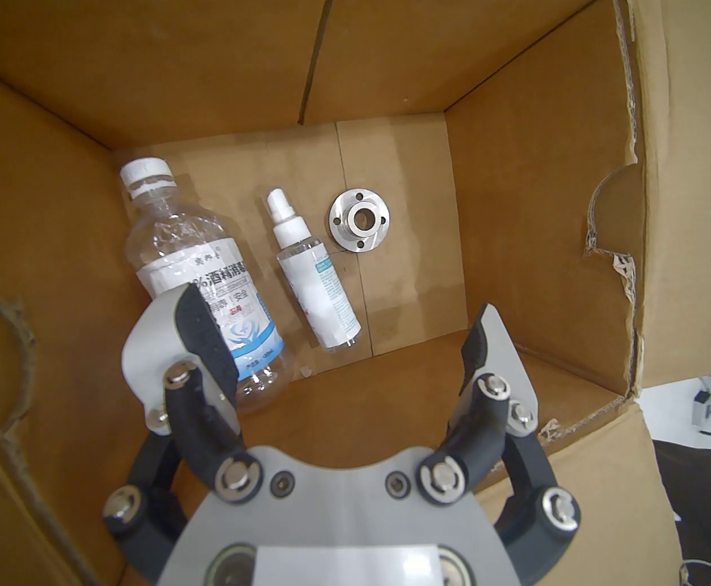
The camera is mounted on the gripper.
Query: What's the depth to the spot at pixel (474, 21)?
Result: 5.8 inches.
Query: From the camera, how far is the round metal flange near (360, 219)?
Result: 9.9 inches.
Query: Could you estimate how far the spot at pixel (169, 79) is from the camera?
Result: 5.2 inches.
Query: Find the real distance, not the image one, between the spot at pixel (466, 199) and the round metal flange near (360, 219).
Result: 4.3 inches.
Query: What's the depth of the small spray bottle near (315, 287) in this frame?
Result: 8.4 inches.
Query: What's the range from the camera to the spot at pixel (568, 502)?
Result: 2.5 inches.
